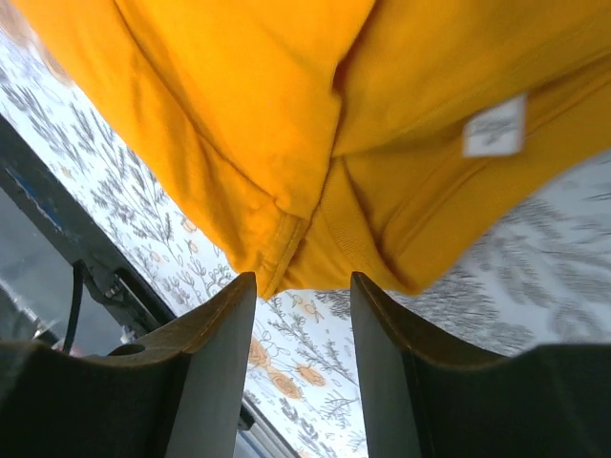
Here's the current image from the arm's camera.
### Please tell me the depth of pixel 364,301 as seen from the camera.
11.5 centimetres

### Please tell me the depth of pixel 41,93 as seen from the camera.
24.2 centimetres

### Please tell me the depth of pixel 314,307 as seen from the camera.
21.1 centimetres

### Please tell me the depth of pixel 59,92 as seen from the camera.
23.0 centimetres

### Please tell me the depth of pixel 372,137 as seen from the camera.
12.4 centimetres

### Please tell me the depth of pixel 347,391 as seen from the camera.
24.0 centimetres

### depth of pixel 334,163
14.3 centimetres

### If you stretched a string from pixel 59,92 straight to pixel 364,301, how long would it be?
23.3 centimetres

